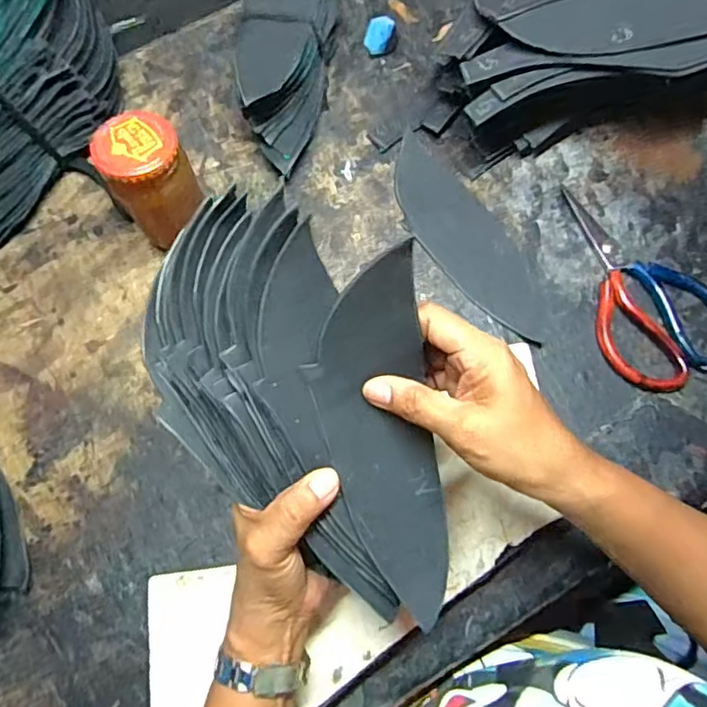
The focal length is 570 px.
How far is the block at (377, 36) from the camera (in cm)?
55.3
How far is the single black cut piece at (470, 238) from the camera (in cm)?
49.7
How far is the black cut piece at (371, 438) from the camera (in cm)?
31.5
